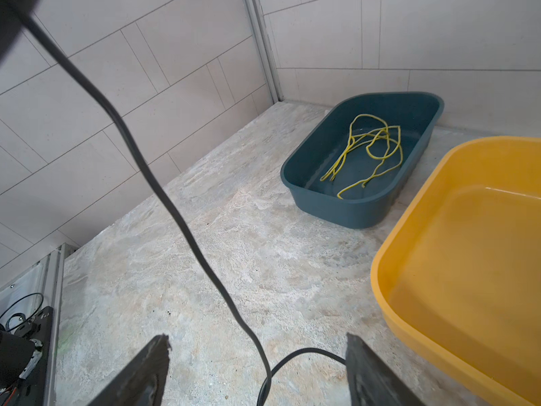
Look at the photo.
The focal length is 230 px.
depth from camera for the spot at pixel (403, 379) It's 206 millimetres away.
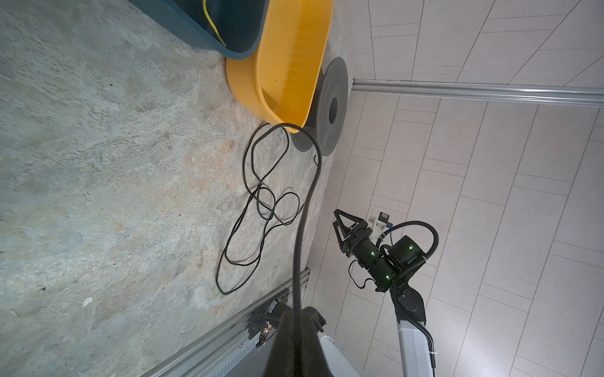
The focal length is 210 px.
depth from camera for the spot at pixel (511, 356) It's 642 millimetres away.
